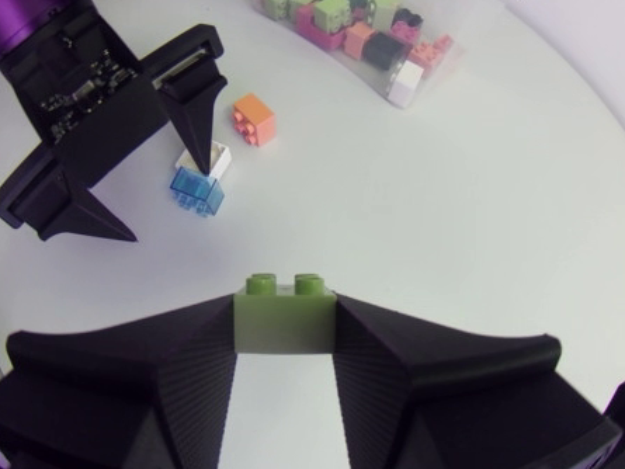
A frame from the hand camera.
Query: depth of pixel (106,261)
Result: 221 mm
Query: Measure the straight-line distance from pixel (215,448) to pixel (384,235).
Result: 203 mm
Query: Let me check the distance from pixel (464,166) to pixel (106,261).
Result: 327 mm
Query: Report the depth value at pixel (346,334).
Result: 82 mm
